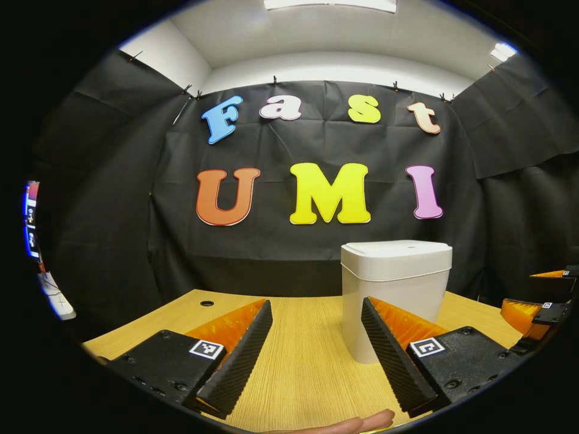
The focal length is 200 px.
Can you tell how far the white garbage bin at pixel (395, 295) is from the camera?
The depth is 0.226 m.
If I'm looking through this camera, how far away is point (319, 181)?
Somewhere near 0.773 m.
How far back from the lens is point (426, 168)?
That's 0.725 m.
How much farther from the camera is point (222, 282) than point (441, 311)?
Roughly 0.325 m farther from the camera.
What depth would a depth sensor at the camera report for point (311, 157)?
0.799 m from the camera.
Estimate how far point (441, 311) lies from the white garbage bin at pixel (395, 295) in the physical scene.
0.387 m
